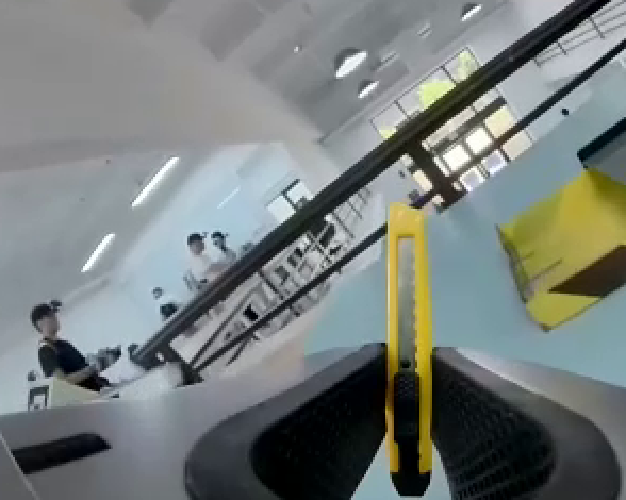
Operator: what is distance of the point at x=205, y=198 to the camera
Report lengths in m. Round it. Return JSON.
Robot: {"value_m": 5.6}
Operator: Distance of the point at x=454, y=332 from the lens (m)? Round it. Return JSON.
Robot: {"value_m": 0.4}
Operator: Is the gap between the camera and the point at x=514, y=84 smaller than 3 m? Return JSON.
Robot: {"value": false}
Operator: Farther one, the point at x=471, y=467 or the point at x=250, y=5? Return JSON.
Robot: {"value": "point at x=250, y=5"}
Operator: Camera-to-point at x=126, y=239 range (m)? Round it. Return JSON.
Robot: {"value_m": 5.6}
Operator: Distance of the point at x=531, y=341 from the lens (m)? Round it. Return JSON.
Robot: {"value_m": 0.3}
